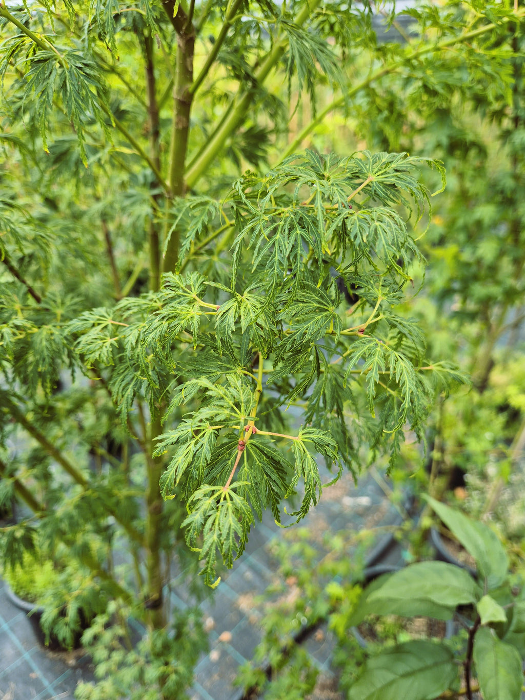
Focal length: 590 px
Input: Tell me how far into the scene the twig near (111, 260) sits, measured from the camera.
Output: 104.4 cm
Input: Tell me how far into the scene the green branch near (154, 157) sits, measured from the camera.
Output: 87.7 cm
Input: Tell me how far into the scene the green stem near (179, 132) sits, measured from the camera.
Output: 74.2 cm
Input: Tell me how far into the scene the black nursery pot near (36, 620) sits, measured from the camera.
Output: 113.0 cm
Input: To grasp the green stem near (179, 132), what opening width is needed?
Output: 1.9 cm
